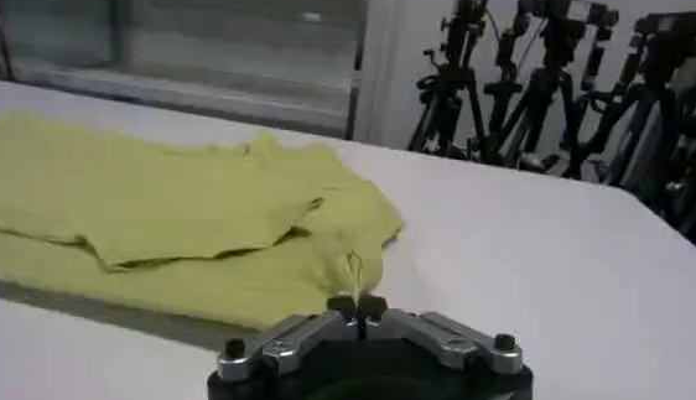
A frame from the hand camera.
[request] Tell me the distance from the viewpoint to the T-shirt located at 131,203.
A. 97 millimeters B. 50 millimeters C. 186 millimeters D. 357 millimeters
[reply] D. 357 millimeters
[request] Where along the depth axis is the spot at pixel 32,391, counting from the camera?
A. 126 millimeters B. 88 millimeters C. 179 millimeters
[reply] C. 179 millimeters
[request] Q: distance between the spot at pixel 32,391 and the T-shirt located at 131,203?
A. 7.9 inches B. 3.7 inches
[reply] A. 7.9 inches
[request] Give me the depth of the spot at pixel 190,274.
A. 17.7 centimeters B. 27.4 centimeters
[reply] B. 27.4 centimeters
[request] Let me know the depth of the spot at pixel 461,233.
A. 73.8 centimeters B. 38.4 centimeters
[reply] B. 38.4 centimeters
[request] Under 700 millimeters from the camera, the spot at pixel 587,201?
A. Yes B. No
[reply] A. Yes
